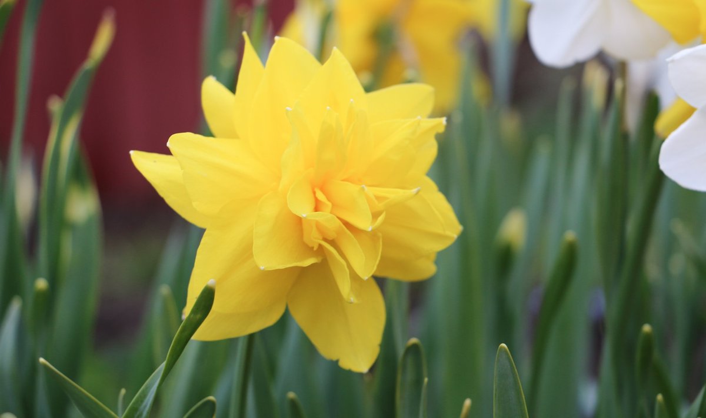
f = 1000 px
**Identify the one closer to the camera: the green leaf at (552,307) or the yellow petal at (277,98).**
yellow petal

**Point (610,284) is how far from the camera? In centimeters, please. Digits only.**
30.0

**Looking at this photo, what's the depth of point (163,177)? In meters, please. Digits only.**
0.236

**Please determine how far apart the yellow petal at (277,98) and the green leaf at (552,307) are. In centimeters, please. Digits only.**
11.0

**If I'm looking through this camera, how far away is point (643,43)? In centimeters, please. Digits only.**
26.8

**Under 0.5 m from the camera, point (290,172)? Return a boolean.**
true

